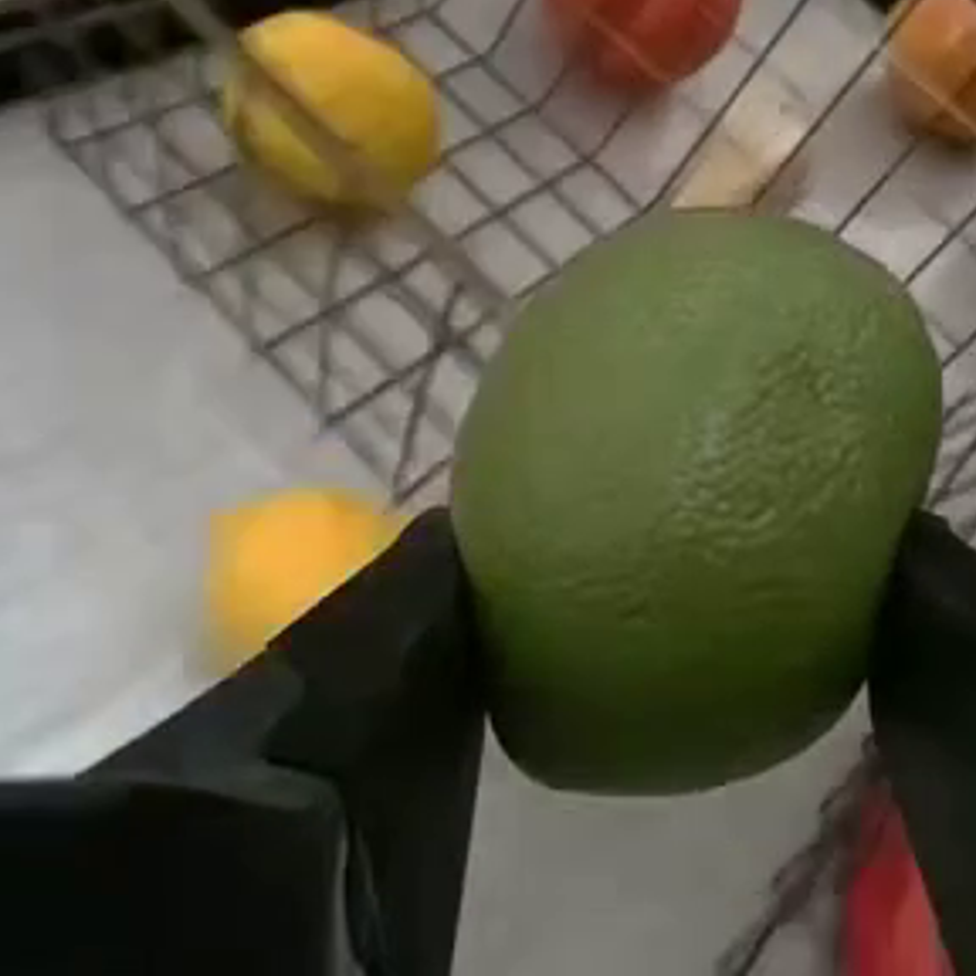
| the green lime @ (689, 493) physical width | 0.038 meters |
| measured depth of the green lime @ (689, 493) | 0.084 meters |
